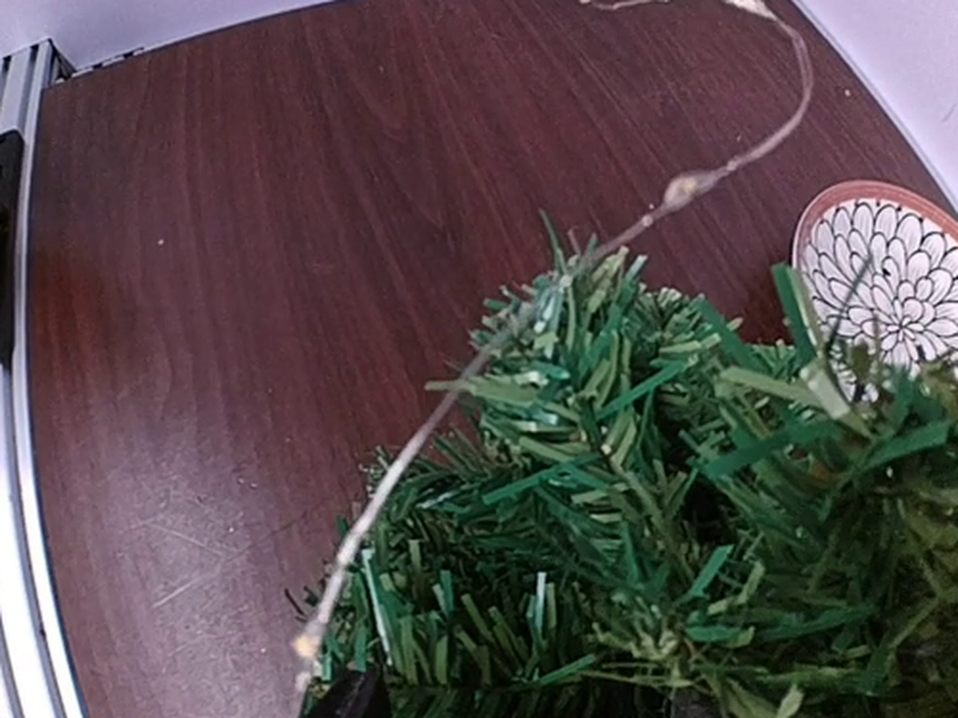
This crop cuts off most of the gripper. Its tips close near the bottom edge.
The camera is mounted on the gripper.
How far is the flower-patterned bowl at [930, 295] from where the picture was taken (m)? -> 0.410
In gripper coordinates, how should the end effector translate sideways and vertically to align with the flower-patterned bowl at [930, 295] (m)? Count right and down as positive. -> 0.296, 0.036
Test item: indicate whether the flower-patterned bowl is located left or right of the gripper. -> right
